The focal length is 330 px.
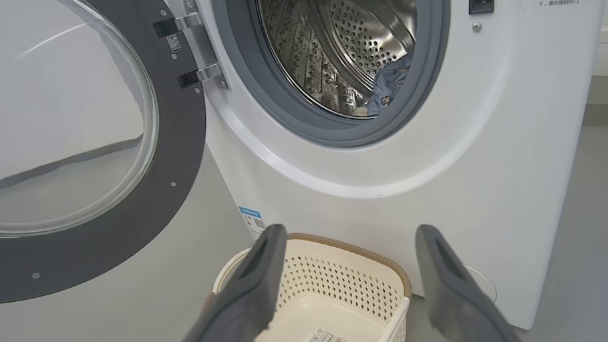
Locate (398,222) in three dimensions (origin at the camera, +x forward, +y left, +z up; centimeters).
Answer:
(44.8, -13.3, -7.2)

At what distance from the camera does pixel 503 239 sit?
0.356 meters

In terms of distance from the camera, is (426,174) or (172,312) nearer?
(426,174)

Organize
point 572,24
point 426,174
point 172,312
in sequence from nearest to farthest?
point 572,24 → point 426,174 → point 172,312

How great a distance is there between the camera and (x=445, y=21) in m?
0.292

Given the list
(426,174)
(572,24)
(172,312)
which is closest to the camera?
(572,24)

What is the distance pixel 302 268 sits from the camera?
0.587 m

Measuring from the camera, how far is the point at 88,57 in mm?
404

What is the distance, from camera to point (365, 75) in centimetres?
63.0

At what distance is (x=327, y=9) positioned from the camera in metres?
0.624

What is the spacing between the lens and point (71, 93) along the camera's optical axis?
40.3 centimetres

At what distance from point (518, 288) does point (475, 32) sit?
1.032ft

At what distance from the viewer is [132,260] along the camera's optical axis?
2.753 ft

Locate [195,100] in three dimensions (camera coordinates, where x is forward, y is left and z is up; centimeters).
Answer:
(50.1, 15.8, 10.4)

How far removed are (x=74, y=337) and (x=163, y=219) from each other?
378 millimetres

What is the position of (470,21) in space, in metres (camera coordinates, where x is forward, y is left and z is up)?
(0.279, -0.149, 0.134)

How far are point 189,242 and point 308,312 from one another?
1.328 feet

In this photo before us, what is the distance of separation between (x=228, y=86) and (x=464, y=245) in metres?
0.410

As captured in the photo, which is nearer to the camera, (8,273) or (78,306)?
(8,273)

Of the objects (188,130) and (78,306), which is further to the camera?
(78,306)

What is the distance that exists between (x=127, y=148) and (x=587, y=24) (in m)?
0.511

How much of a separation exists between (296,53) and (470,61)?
0.353m

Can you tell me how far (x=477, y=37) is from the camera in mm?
282
